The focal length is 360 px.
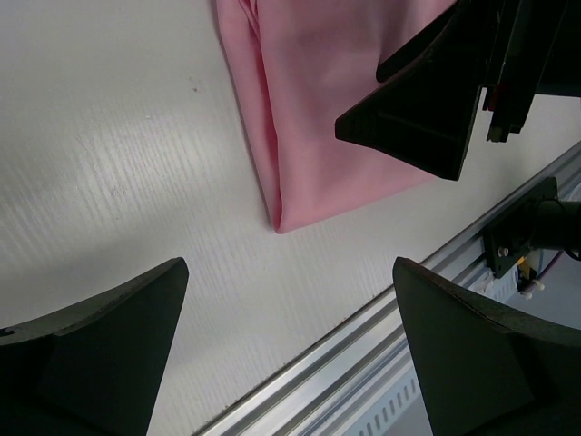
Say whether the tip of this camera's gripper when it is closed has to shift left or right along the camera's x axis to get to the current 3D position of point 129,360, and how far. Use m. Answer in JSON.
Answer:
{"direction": "left", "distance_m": 0.044}

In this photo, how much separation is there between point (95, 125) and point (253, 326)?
0.156 metres

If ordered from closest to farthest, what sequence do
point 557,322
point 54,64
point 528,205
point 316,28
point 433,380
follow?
point 433,380
point 54,64
point 316,28
point 528,205
point 557,322

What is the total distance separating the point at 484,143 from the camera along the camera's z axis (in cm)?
39.9

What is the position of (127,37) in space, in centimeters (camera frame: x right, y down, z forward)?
(-8.6, -9.7, 18.5)

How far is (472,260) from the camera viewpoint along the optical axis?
0.408 metres

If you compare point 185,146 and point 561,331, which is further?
point 185,146

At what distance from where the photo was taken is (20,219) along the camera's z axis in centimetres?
16.7

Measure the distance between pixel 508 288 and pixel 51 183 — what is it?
0.510 m

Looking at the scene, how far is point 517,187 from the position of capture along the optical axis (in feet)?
1.518

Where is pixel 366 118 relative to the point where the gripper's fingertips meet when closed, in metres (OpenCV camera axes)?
(0.044, -0.077, 0.054)

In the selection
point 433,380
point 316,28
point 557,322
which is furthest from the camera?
point 557,322

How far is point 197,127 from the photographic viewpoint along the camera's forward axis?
0.211 metres

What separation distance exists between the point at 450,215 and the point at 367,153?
15.5 cm

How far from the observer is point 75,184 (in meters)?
0.178

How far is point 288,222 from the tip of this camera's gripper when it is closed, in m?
0.095

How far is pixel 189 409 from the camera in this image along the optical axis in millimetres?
225

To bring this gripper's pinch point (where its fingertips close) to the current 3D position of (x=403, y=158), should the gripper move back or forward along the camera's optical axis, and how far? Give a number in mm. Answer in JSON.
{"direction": "forward", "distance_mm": 50}

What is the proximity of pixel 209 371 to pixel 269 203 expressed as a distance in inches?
4.59

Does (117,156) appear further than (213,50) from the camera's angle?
No

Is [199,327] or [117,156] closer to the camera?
[117,156]

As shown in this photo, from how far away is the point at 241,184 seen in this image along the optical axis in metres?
0.231

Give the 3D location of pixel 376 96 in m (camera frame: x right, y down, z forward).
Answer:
(0.046, -0.069, 0.193)

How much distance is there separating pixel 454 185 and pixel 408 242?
0.296ft

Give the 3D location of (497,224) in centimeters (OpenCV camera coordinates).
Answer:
(24.1, 0.1, 41.6)

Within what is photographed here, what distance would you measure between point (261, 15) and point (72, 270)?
0.182 meters

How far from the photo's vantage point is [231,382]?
0.789 ft
